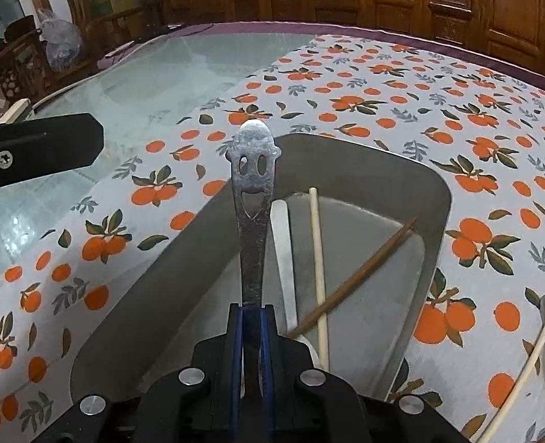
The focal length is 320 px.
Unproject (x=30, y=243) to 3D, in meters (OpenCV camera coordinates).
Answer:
(-0.254, 0.020, 0.263)

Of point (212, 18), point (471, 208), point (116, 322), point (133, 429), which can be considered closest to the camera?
point (133, 429)

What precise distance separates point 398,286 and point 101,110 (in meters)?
0.531

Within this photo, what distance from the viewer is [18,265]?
0.234 m

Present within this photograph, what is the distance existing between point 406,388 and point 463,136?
0.873ft

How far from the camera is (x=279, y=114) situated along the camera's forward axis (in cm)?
34.6

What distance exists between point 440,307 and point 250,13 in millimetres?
1556

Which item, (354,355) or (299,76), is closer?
(354,355)

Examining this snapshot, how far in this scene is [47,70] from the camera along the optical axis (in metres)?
1.025

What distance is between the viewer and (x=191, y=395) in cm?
7.0

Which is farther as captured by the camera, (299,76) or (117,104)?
(117,104)

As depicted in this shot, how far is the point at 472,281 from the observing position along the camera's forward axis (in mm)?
176

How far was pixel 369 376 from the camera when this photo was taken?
147 millimetres

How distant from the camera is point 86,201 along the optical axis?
0.925ft

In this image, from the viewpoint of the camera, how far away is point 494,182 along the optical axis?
0.771 feet

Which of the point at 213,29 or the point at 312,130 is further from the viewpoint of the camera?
the point at 213,29

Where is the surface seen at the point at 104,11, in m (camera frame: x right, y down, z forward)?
(-0.922, -1.220, 1.325)

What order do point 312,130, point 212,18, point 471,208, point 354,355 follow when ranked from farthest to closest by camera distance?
point 212,18 → point 312,130 → point 471,208 → point 354,355

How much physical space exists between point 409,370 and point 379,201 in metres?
0.114

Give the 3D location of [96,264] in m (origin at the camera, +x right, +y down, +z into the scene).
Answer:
(-0.140, 0.033, 0.223)

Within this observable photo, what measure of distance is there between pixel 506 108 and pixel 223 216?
0.412 metres

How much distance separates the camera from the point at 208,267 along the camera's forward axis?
18.8 cm

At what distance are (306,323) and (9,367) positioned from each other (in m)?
0.227
